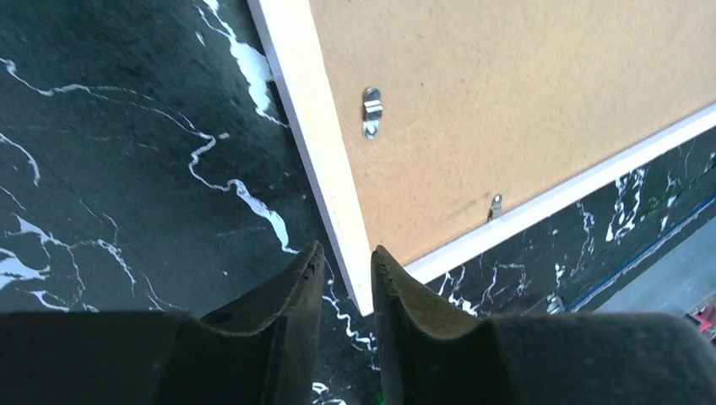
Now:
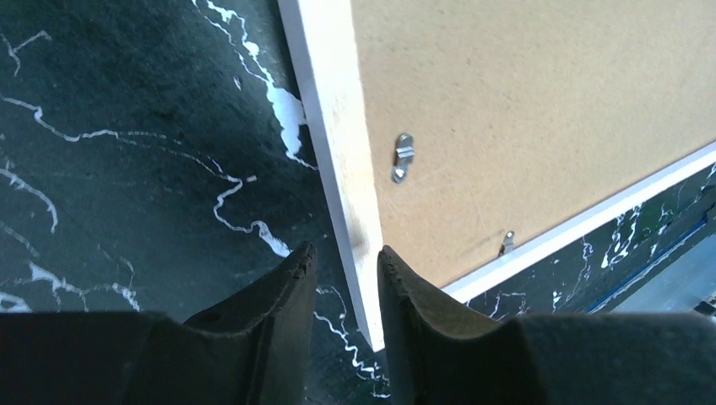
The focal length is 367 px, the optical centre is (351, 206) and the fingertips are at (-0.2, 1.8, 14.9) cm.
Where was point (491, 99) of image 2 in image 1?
[460, 52]
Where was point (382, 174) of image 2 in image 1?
[352, 129]
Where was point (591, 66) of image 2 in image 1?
[565, 16]
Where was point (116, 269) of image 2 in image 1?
[99, 225]
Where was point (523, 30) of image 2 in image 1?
out of view
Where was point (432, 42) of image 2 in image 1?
out of view
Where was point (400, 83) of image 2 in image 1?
[360, 35]
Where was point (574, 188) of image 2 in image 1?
[563, 150]
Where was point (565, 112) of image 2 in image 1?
[542, 67]
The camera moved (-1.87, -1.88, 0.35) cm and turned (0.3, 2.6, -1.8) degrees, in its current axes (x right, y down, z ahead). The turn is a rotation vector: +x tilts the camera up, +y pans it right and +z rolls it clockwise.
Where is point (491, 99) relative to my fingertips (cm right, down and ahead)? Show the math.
In image 1: (460, 52)
Lens distortion: small
Corrected for the turn = (460, 52) rotated by (-0.3, -2.6, 1.8) degrees = (447, 59)
Shift in x = 447 - 491 = -44 px
Pixels from centre = 447 - 351 = 96 px
Depth = (focal length * move right - pixels from centre * move ahead) / shift = (367 * (-1.87) - 96 * 0.35) / (-44) = (-686.29 - 33.6) / (-44) = -719.89 / (-44) = 16.4 cm
Right of the camera = (x - centre x) * depth / focal length = (491 - 351) * 16.4 / 367 = 6.3 cm
Down from the camera = (y - centre y) * depth / focal length = (99 - 206) * 16.4 / 367 = -4.8 cm
Offset = (right, down, depth) - fingertips = (6.3, -4.8, 16.4) - (-0.2, 1.8, 14.9) = (6.5, -6.6, 1.5) cm
Between the fingers? no
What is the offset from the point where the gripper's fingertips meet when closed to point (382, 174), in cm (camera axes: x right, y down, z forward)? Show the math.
In image 1: (352, 129)
Lens distortion: small
Corrected for the turn = (352, 129) rotated by (-0.3, -2.6, 1.8) degrees = (338, 131)
Shift in x = 338 - 382 = -44 px
Pixels from centre = 338 - 351 = -13 px
Depth = (focal length * move right - pixels from centre * move ahead) / shift = (367 * (-1.87) - (-13) * 0.35) / (-44) = (-686.29 - (-4.55)) / (-44) = -681.74 / (-44) = 15.5 cm
Right of the camera = (x - centre x) * depth / focal length = (382 - 351) * 15.5 / 367 = 1.3 cm
Down from the camera = (y - centre y) * depth / focal length = (174 - 206) * 15.5 / 367 = -1.4 cm
Offset = (right, down, depth) - fingertips = (1.3, -1.4, 15.5) - (-0.2, 1.8, 14.9) = (1.5, -3.2, 0.6) cm
Between the fingers? no
